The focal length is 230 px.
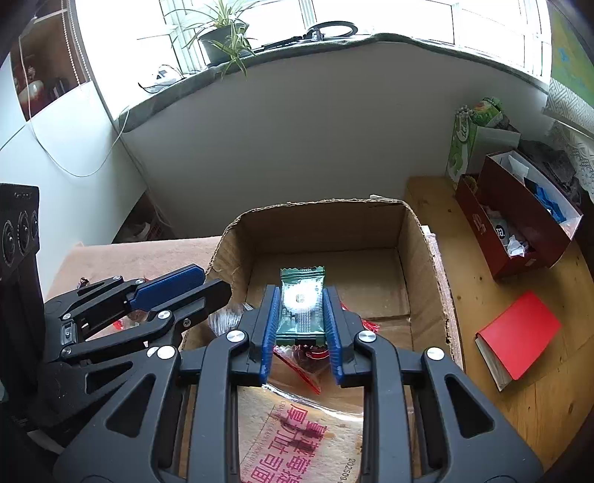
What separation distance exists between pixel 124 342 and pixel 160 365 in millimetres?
35

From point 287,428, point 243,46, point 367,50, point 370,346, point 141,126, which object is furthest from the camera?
point 141,126

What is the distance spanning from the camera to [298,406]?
118 mm

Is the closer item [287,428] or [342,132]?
[287,428]

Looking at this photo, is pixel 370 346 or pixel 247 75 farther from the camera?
pixel 247 75

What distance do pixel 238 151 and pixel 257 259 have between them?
1.663 feet

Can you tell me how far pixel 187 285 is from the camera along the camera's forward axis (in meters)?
0.145

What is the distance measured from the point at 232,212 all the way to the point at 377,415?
33.65 inches

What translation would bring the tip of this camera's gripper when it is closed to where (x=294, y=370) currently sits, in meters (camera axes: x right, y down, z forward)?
(-0.004, 0.065, 0.020)

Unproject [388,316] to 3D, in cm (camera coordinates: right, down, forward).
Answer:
(7.8, 7.1, 17.9)

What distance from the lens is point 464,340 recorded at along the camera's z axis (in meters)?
0.335

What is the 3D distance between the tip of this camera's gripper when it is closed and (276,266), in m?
0.114

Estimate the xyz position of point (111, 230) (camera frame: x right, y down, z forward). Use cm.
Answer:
(-64.0, -1.3, 59.5)

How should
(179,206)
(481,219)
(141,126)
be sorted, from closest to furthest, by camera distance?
(481,219) → (141,126) → (179,206)

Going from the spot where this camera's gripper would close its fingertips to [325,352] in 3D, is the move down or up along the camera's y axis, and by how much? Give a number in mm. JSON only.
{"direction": "down", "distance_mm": 45}

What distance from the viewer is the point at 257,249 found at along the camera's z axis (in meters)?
0.247

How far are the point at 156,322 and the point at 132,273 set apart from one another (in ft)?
0.884

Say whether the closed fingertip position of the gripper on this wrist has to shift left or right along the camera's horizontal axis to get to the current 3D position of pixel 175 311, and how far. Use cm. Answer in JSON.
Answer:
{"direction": "left", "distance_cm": 6.7}

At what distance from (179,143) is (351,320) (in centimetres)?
74.4

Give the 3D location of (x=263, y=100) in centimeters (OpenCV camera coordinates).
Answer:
(-9.2, -35.4, 52.6)

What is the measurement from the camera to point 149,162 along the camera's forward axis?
2.229 feet

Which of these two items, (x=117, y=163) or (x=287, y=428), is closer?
(x=287, y=428)

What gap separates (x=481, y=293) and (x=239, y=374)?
545 mm

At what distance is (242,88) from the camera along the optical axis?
49.9cm

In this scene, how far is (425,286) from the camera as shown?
14.9cm

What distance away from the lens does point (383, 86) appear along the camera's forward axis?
0.473 meters

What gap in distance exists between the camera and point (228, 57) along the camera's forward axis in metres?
0.470
